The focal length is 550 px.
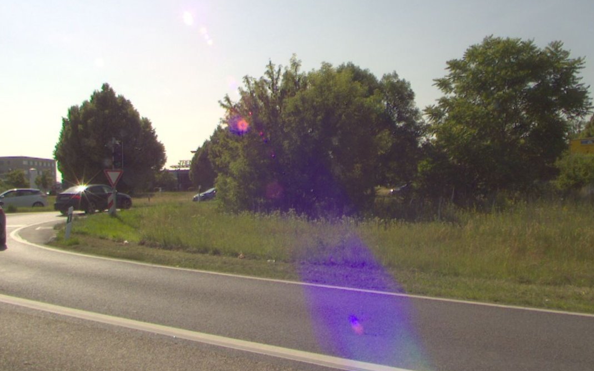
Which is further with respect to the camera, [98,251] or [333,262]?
[98,251]

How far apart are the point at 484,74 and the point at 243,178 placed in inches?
587

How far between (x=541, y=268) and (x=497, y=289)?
85.3 inches

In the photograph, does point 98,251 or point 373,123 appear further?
point 373,123

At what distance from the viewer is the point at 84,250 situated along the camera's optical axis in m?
13.7

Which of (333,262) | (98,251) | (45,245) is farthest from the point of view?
(45,245)

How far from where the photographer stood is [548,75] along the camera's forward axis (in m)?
32.5

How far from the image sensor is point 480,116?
30.0 m

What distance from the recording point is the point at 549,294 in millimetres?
8168

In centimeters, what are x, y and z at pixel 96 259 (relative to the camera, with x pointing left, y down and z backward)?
(439, 156, -1189)

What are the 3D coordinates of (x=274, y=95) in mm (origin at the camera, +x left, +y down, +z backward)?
(1067, -4062, -25596)

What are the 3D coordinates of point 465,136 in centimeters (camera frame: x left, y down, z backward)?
(-919, -253, -2980)

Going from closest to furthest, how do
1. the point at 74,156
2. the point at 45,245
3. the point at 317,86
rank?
the point at 45,245 → the point at 317,86 → the point at 74,156

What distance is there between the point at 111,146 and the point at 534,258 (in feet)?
137

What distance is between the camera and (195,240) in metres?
14.3

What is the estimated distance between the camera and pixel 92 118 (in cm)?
4732

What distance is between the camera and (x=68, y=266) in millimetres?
10699

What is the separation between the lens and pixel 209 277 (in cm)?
956

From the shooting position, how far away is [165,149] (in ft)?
173

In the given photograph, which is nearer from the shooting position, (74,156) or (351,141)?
(351,141)

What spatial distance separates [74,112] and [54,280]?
44.0m

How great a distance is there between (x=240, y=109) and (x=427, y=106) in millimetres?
15233

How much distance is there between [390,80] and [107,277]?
24.4 m
